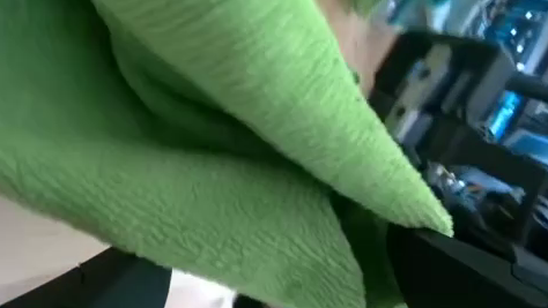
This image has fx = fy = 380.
How far is the point at column 201, row 120 from me, looking through this camera (cm)? Reply in plain English. -> The camera is 9.4 centimetres from the point at column 201, row 120.
Give me the depth of the point at column 308, row 234. I need it in cm. Reply in plain English. -> 9.1 centimetres, roughly.
I'd like to know which is nearer the camera: the point at column 154, row 217 or the point at column 10, row 207. Reply in plain English. -> It's the point at column 154, row 217.
